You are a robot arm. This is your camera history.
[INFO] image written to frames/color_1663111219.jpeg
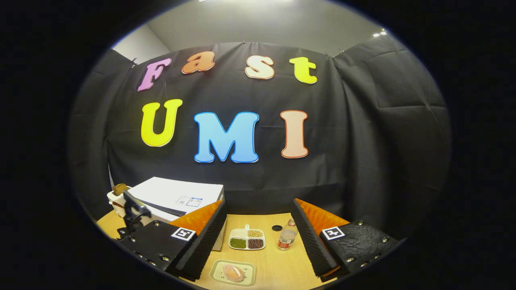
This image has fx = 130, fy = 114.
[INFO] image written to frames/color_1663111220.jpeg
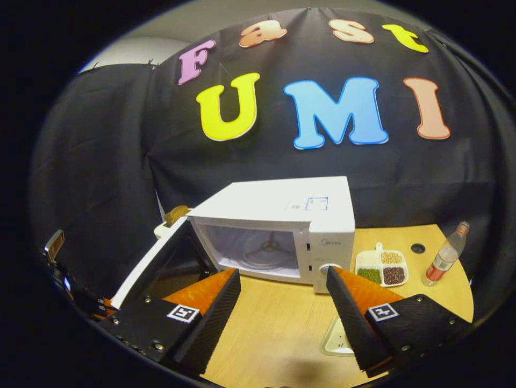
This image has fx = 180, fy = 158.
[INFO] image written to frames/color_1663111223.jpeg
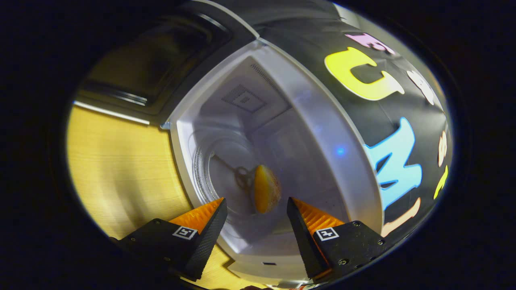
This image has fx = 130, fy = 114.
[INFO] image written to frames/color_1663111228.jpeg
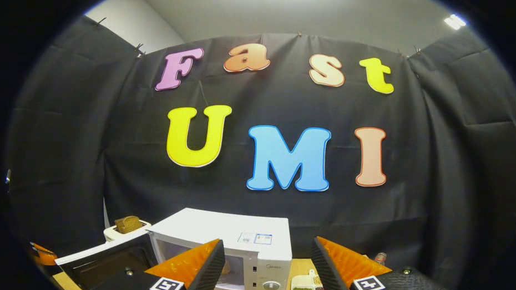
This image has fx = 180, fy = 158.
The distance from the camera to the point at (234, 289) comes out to three hundred forty-eight millimetres.
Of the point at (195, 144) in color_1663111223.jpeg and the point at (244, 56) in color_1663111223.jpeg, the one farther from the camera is the point at (195, 144) in color_1663111223.jpeg.
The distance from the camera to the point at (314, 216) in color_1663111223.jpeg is ninety-six millimetres.
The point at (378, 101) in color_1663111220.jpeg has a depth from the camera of three hundred eighty-two millimetres.
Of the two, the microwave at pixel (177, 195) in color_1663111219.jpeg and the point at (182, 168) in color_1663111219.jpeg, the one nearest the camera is the microwave at pixel (177, 195) in color_1663111219.jpeg.
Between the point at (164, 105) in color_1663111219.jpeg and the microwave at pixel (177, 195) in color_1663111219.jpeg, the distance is five hundred seventy-three millimetres.
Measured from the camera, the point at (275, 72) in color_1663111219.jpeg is six hundred fifty-two millimetres away.
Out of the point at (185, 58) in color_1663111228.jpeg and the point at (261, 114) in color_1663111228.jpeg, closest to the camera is the point at (261, 114) in color_1663111228.jpeg.
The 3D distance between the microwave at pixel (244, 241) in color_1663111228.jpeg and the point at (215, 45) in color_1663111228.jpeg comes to one thousand seventy-two millimetres.
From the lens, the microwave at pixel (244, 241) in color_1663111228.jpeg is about three hundred eighty-four millimetres away.
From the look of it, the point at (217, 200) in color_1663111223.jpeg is one hundred forty millimetres from the camera.
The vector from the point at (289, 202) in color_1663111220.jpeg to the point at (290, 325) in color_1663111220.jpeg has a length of three hundred forty-three millimetres.
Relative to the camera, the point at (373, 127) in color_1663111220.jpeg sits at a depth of four hundred twenty-four millimetres.
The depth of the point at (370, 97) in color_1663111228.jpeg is seven hundred one millimetres.
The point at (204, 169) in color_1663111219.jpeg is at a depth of six hundred fifteen millimetres.
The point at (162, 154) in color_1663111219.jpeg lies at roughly five hundred seventy-eight millimetres from the camera.
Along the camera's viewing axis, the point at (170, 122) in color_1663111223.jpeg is one hundred ninety-five millimetres out.
